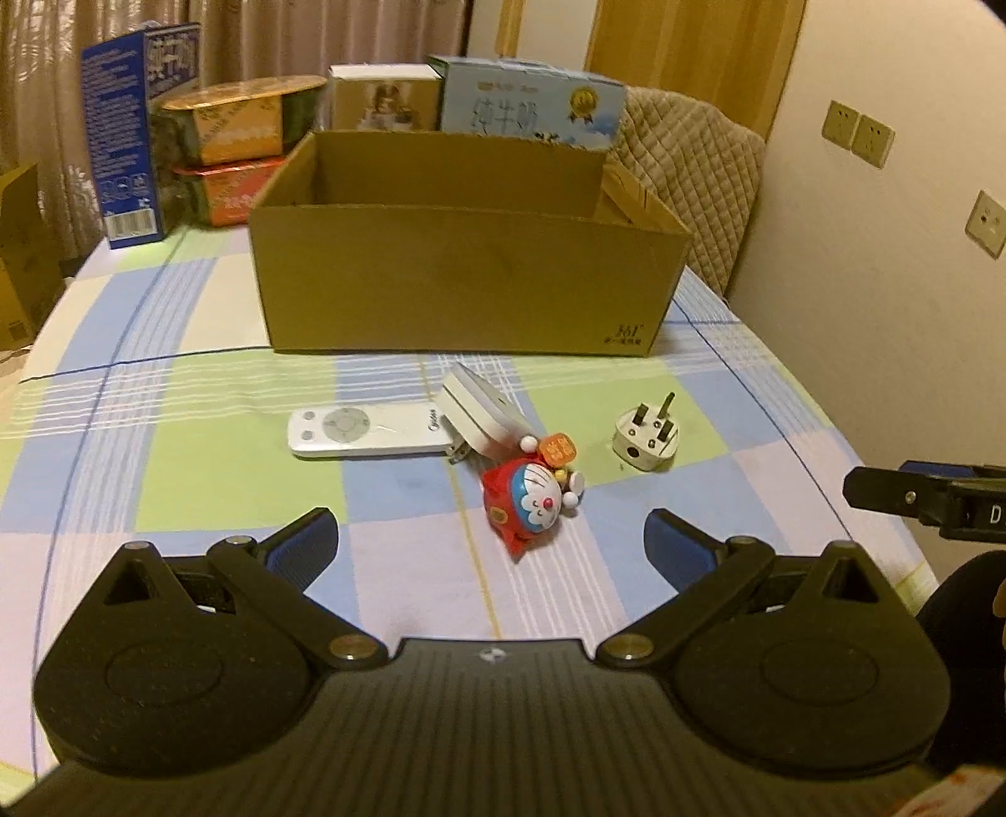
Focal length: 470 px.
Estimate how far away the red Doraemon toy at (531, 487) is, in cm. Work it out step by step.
Physical size ≈ 4.0 cm
Edges: (508, 462), (557, 516)
Size in pixels = √((557 - 508)² + (516 - 462)²) = 73 px
Distance = focal length · physical size / size in pixels = 470 · 4.0 / 73 = 25.8 cm
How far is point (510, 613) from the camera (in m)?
0.236
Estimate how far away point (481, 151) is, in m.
0.454
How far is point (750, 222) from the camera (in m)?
0.927
